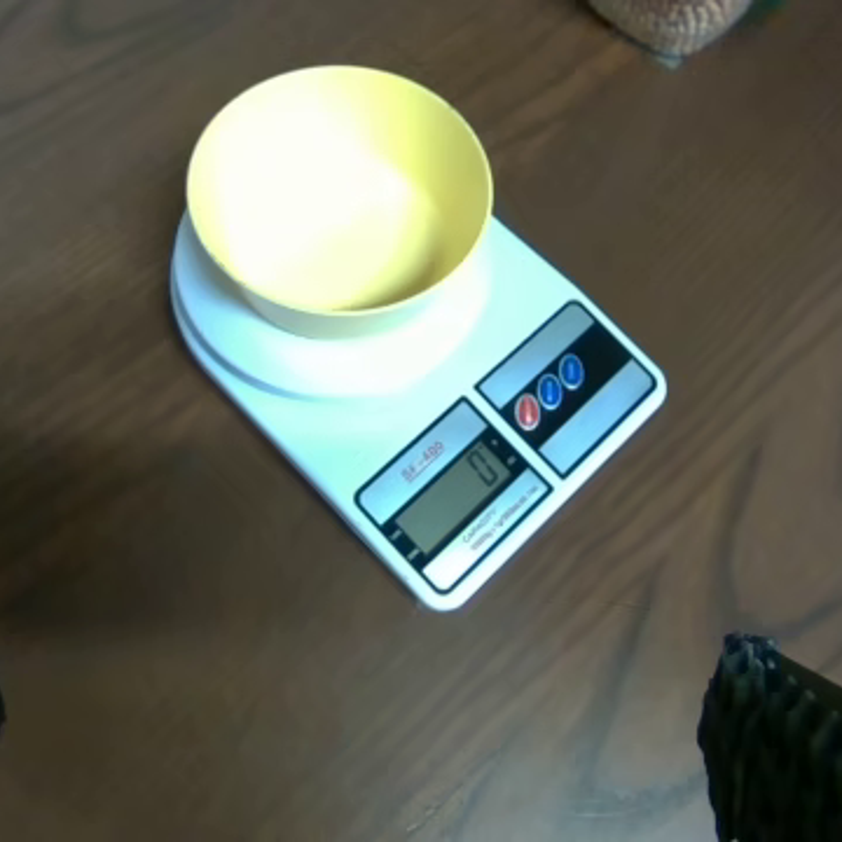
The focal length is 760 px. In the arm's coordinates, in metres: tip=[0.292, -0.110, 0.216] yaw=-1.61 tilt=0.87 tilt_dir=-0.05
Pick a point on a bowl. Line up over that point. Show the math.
Bowl: at (337, 195)
Spot straight below the gripper: (349, 735)
Gap right in the picture ≈ -0.008 m
Gap up in the picture ≈ 0.220 m
Picture right, in the arm's axes = (cos(yaw), sin(yaw)) = (cos(-1.61), sin(-1.61)) = (-0.039, -0.999)
Picture up, in the arm's axes = (-sin(yaw), cos(yaw)) = (0.999, -0.039)
Move = gap right * picture right + gap up * picture up = -0.008 * (-0.039, -0.999) + 0.220 * (0.999, -0.039) = (0.220, -0.001) m
Target = tip + move = (0.292, -0.110) + (0.220, -0.001) = (0.512, -0.111) m
Length of the move = sqrt(0.220^2 + (-0.001)^2) = 0.220 m
Lined up before the move (within 0.02 m)? 0.220 >= 0.02, so no
